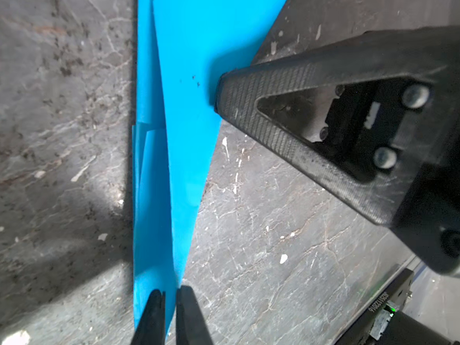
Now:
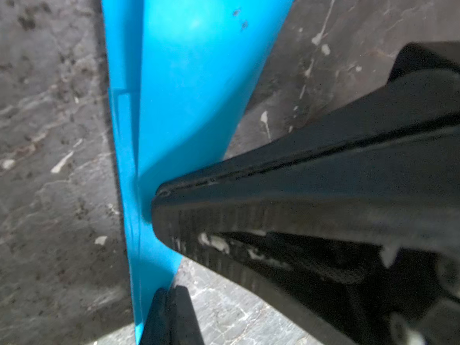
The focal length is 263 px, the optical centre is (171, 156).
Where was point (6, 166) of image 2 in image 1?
[38, 176]
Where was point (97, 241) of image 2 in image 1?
[100, 237]
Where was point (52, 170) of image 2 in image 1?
[72, 180]
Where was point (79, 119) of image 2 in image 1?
[95, 141]
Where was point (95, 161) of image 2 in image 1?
[104, 173]
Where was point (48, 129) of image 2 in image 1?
[72, 147]
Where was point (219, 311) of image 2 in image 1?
hidden
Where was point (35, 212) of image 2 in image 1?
[56, 213]
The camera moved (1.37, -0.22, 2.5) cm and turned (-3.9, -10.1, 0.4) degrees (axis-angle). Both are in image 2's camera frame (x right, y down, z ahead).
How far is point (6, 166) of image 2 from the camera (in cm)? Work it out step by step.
Same point in image 1: (38, 176)
Lens distortion: small
Corrected for the turn = (38, 176) rotated by (3.9, 10.1, -0.4) degrees = (92, 158)
Shift in x = 92 − 6 = 86 px
Pixels from centre = 92 − 171 = -79 px
Depth = (focal length × move right − pixels from centre × move ahead) / shift = (263 × 1.37 − (-79) × 2.5) / 86 = (360.31 − (-197.5)) / 86 = 557.81 / 86 = 6.5 cm
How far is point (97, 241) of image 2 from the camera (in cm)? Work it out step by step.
Same point in image 1: (100, 237)
Lens distortion: small, but non-square pixels can throw off triangulation
Depth ≈ 8.0 cm
